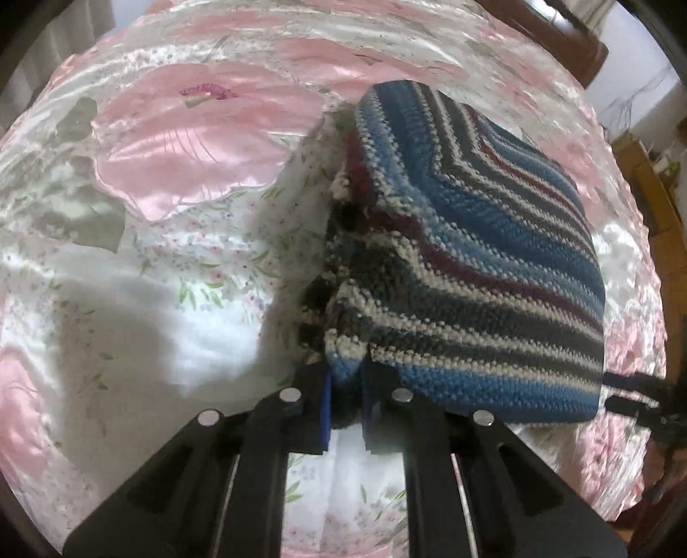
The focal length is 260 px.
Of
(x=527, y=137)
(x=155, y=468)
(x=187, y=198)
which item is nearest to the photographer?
(x=155, y=468)

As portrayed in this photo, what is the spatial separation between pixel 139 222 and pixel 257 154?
0.287 ft

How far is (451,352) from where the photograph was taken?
0.111m

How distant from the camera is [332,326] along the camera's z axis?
0.103 m

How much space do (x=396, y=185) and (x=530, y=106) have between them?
0.623 metres

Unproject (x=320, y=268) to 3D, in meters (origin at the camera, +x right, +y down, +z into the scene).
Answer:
(-0.013, -0.008, 0.146)

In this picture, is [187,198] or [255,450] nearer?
[255,450]

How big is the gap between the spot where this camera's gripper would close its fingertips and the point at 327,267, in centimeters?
4.5

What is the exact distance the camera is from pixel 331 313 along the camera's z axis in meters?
0.105

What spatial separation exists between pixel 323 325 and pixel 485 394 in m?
0.087

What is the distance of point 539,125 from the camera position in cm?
37.2

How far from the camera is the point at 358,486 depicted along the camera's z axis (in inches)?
4.31

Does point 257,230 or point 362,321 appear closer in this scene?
point 362,321

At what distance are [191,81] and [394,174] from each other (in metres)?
0.218

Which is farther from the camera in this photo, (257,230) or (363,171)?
(257,230)

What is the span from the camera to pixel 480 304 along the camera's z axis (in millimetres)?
116

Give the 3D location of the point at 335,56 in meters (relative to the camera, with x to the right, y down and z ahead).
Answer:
(-0.011, -0.265, 0.225)

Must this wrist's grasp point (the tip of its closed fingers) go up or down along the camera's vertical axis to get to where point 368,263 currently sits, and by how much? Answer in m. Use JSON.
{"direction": "up", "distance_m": 0.042}

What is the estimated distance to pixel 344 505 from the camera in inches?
4.05

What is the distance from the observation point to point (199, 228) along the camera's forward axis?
0.418 feet

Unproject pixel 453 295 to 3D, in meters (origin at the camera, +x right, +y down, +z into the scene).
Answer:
(0.050, 0.006, 0.114)

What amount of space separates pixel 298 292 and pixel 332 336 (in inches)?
1.67

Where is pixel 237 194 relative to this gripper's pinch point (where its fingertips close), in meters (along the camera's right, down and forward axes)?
(-0.063, -0.087, 0.011)

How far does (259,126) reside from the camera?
162 mm

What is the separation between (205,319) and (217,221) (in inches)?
2.16

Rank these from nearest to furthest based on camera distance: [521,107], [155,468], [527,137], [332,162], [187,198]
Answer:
[155,468] < [187,198] < [332,162] < [527,137] < [521,107]

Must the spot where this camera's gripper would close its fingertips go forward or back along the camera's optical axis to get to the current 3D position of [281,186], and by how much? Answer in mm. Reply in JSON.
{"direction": "forward", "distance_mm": 24}
